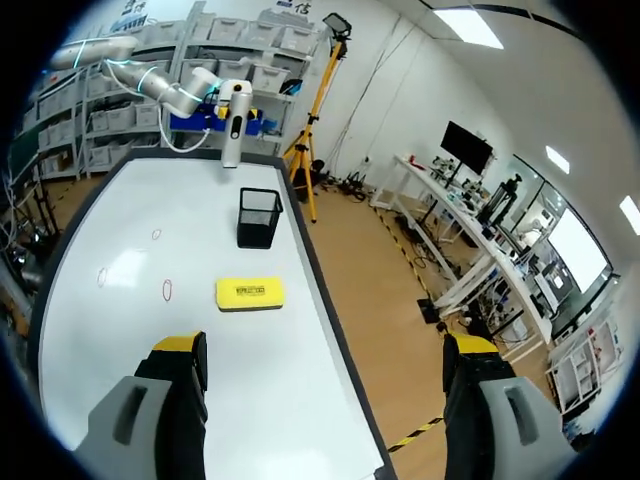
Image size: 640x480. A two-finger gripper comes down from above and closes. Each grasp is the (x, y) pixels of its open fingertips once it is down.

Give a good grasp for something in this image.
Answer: [[235, 219], [281, 218]]

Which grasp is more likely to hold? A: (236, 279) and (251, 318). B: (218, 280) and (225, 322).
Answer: A

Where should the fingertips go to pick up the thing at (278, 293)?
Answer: [[230, 276], [235, 323]]

